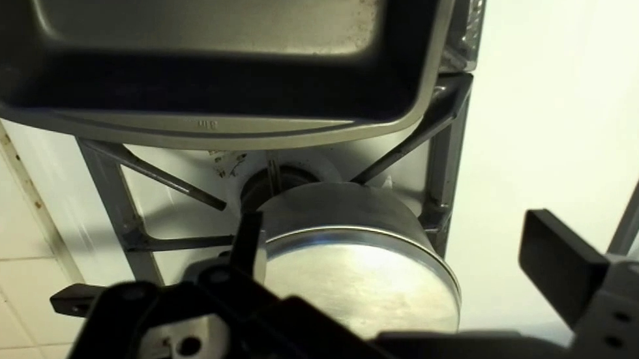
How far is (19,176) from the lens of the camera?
13.11 inches

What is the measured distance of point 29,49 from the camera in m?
0.240

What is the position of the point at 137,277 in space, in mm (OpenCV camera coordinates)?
(-156, 83, 406)

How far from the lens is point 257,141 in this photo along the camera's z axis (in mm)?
242

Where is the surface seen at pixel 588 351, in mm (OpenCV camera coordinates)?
(45, 29, 83)

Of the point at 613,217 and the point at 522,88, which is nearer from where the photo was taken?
the point at 522,88

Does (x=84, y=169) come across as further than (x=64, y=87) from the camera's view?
Yes

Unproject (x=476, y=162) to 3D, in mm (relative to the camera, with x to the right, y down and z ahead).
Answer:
(116, -13, 357)

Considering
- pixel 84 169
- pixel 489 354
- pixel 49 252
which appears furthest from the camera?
pixel 49 252

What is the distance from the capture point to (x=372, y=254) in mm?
268

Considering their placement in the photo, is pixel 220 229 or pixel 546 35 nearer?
pixel 546 35

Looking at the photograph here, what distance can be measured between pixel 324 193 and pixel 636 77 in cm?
22.0

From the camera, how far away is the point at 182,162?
1.202 feet

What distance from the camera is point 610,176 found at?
37.1 cm

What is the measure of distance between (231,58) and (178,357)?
18.9 centimetres

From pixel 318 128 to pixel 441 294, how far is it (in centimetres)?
12.9

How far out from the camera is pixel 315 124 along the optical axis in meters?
0.238

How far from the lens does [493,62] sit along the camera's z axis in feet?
1.012

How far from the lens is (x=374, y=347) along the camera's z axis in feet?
0.275

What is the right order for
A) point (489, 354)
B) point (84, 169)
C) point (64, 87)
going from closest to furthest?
point (489, 354)
point (64, 87)
point (84, 169)

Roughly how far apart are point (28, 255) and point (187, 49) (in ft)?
0.764

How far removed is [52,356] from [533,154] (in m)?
0.459

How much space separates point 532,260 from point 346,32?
0.163 meters
